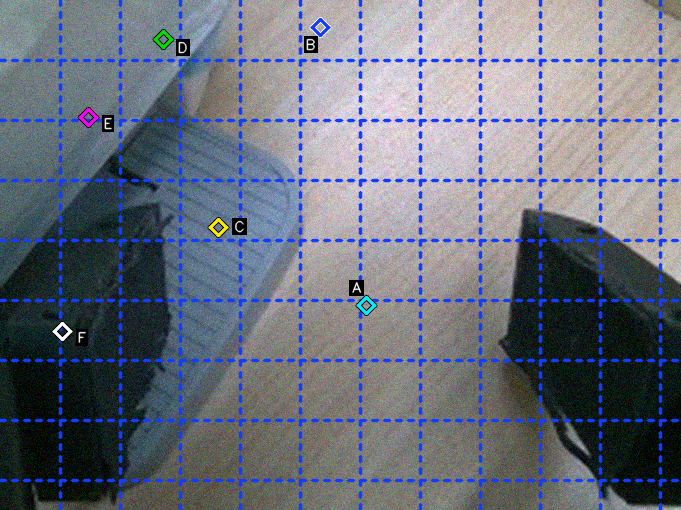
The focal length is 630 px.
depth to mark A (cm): 12
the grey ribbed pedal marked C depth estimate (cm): 12
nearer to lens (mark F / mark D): mark F
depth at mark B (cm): 15
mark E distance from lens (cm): 9
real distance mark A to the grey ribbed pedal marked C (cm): 3
